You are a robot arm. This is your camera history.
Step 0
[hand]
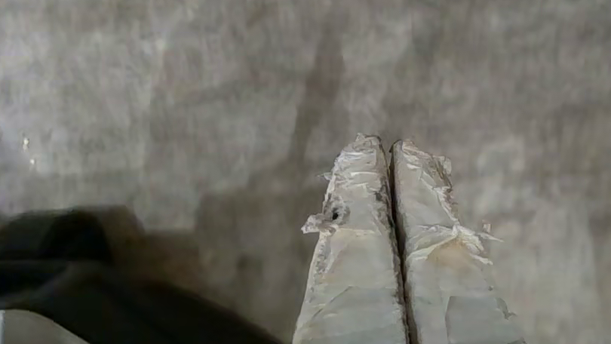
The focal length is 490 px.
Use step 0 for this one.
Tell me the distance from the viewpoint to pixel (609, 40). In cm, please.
Estimated at 46.4 cm.

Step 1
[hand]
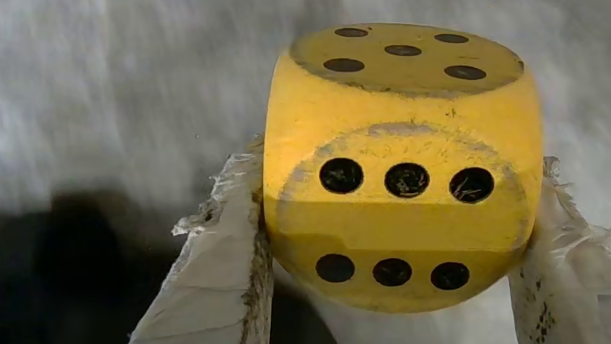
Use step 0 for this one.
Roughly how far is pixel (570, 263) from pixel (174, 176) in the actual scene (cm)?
The distance is about 45.6 cm.

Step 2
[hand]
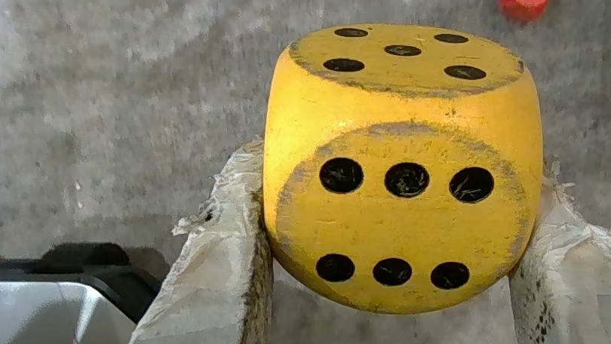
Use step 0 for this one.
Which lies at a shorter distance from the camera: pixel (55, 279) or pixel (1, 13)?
It's pixel (55, 279).

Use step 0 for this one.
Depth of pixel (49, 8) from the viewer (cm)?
Roughly 52.9 cm from the viewpoint.

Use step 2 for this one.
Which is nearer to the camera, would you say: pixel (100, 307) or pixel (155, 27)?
I'd say pixel (100, 307).

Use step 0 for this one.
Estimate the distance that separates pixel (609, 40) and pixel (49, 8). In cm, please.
I'd say 57.7 cm.

